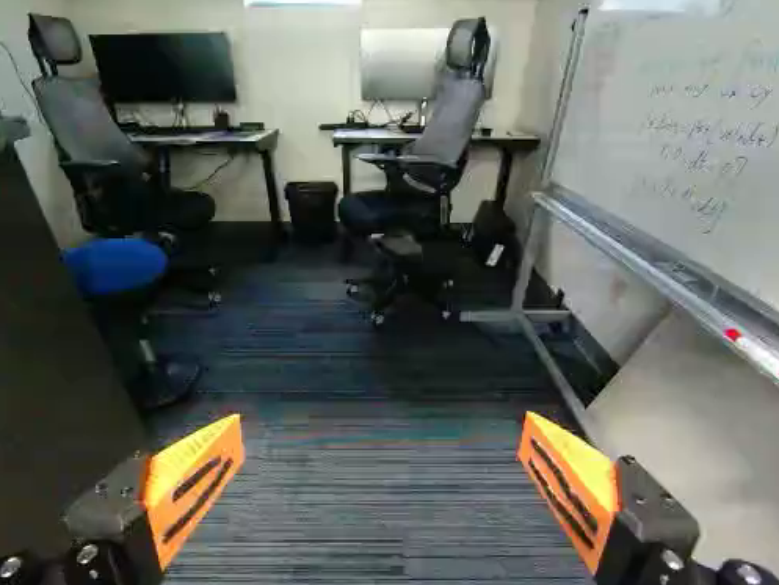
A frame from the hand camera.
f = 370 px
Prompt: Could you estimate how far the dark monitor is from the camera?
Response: approximately 2.28 m

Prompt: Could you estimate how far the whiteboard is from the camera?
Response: approximately 0.75 m

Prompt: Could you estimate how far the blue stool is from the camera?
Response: approximately 1.12 m

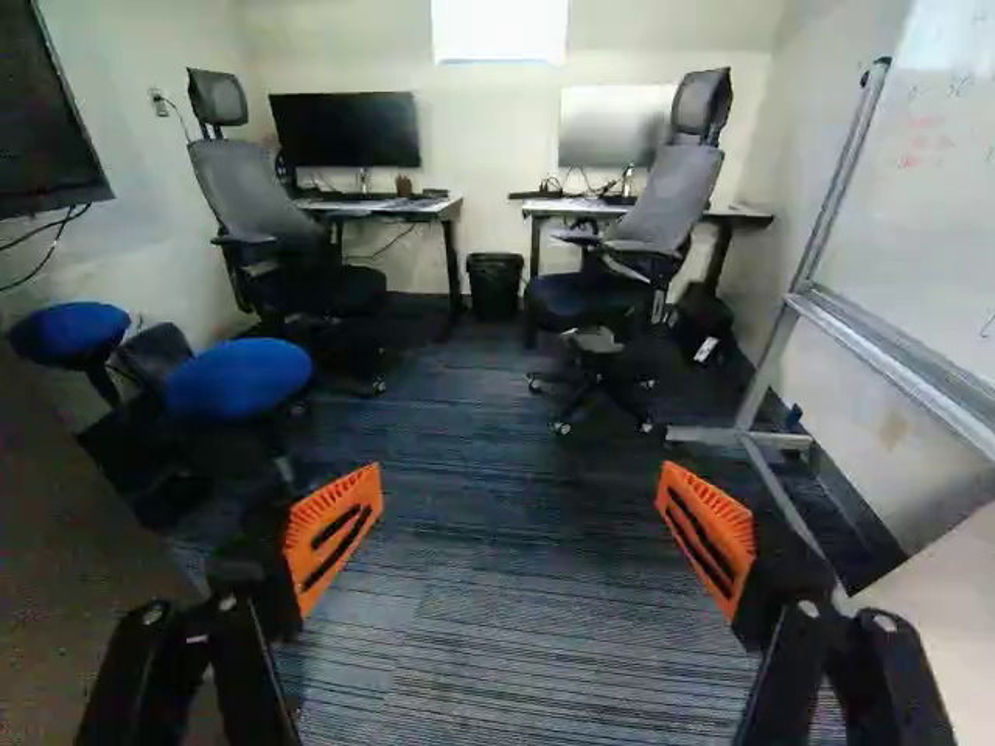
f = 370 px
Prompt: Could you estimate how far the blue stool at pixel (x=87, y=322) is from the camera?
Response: approximately 1.17 m

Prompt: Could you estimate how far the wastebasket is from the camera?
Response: approximately 2.42 m

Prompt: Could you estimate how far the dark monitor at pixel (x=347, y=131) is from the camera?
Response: approximately 2.10 m

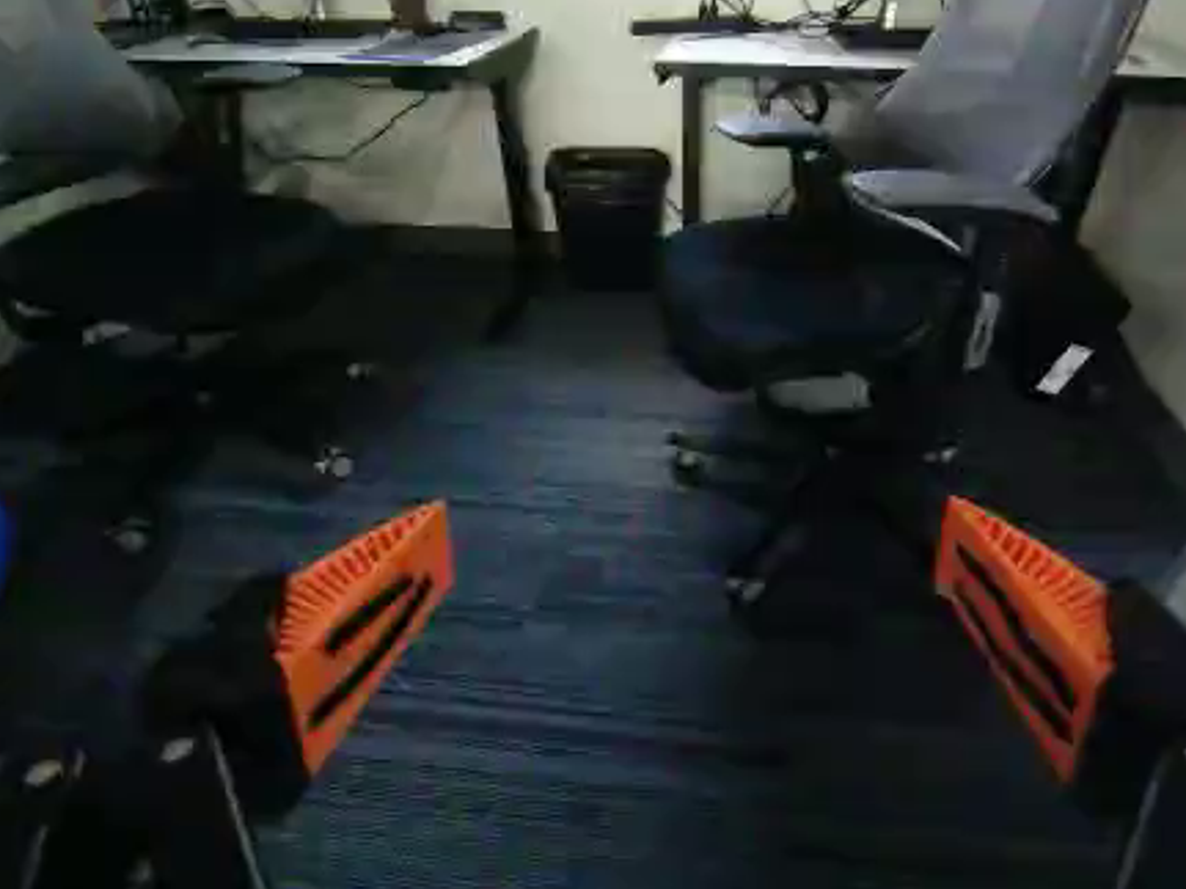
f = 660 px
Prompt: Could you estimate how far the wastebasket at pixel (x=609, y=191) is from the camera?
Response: approximately 2.01 m

